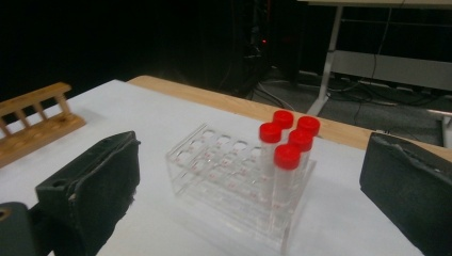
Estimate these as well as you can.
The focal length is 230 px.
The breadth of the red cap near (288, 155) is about 2.0 cm.
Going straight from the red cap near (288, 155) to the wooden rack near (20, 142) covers 46.3 cm.
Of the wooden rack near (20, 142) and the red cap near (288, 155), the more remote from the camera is the wooden rack.
